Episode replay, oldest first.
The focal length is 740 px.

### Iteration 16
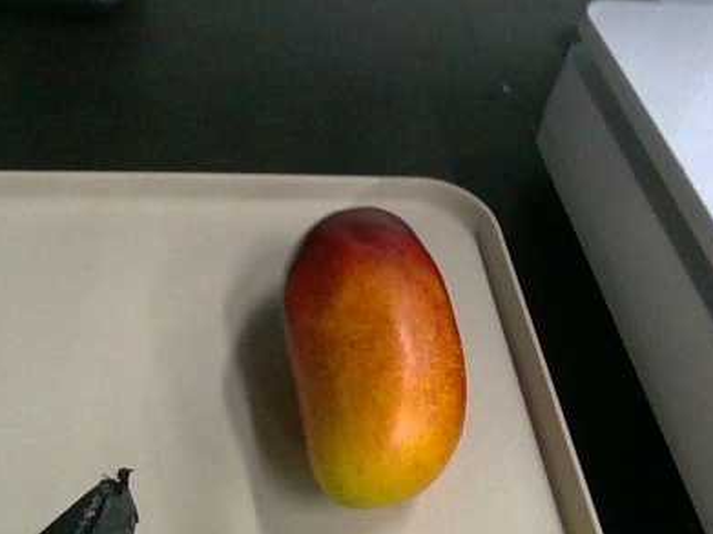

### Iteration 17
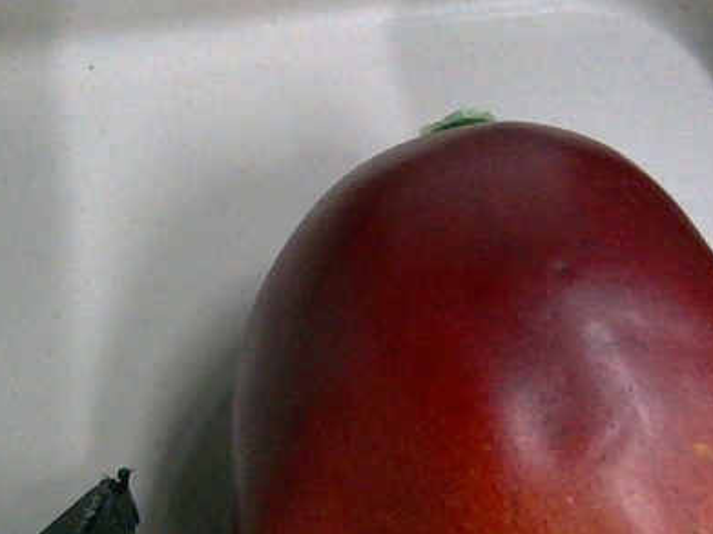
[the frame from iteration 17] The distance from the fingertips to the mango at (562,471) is 4 centimetres.
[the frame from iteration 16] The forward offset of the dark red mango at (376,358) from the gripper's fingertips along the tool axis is 11 centimetres.
